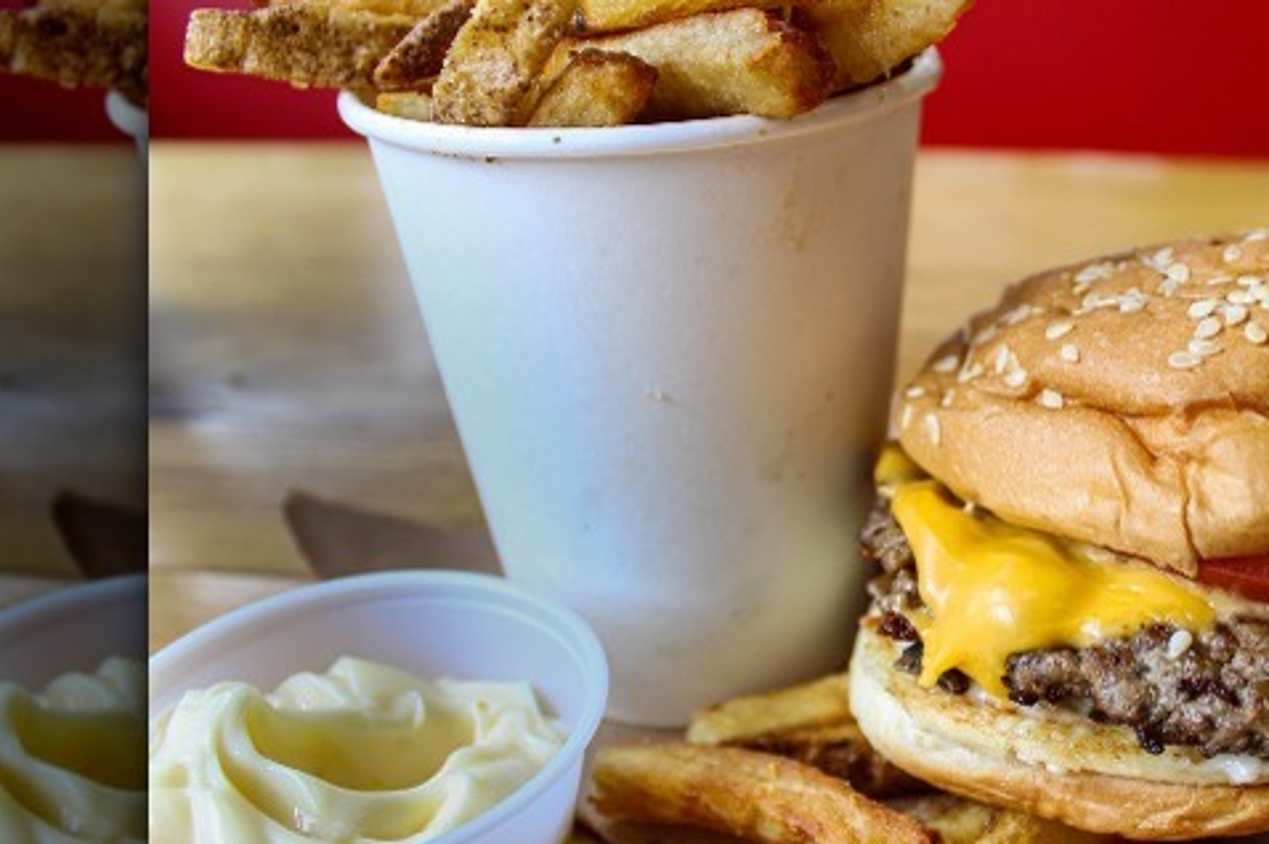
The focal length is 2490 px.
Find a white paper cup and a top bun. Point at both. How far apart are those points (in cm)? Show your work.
White paper cup: at (670, 367), depth: about 38.5 cm
Top bun: at (1251, 394), depth: about 35.3 cm
Difference in the image plane: about 8.6 cm
Depth difference = 38.5 - 35.3 = 3.2 cm
Distance = sqrt(difference in the image plane^2 + depth difference^2) = sqrt(8.6^2 + 3.2^2) = 9.2 cm
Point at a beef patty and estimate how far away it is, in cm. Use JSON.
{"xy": [1201, 675], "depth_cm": 34.9}
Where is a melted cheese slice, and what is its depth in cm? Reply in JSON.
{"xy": [1108, 598], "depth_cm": 35.6}
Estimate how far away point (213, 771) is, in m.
0.34
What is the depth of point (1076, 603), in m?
0.36
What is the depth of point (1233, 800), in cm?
35.5
